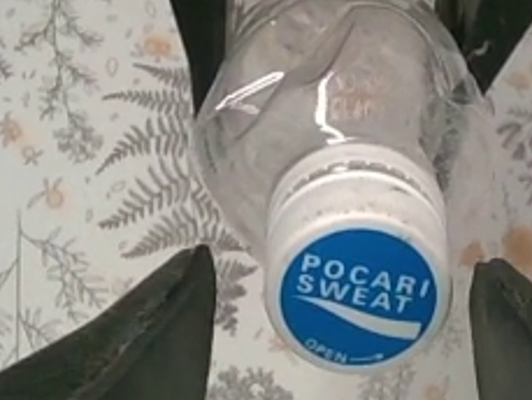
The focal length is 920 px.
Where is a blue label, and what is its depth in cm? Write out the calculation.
Pixel: (358, 296)
Edge pixels: (289, 331), (426, 263)
Size in pixels = √((426 − 289)² + (331 − 263)²) = 153 px
Actual size ≈ 2.4 cm
Distance = focal length × actual size / size in pixels = 920 × 2.4 / 153 = 14.4 cm
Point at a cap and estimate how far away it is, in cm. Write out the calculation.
Pixel: (354, 233)
Edge pixels: (356, 145), (356, 370)
Size in pixels = 370 − 145 = 225 px
Actual size ≈ 3.6 cm
Distance = focal length × actual size / size in pixels = 920 × 3.6 / 225 = 14.7 cm
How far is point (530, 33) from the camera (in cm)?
64.6
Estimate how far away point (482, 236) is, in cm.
56.9
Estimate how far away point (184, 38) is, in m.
0.229
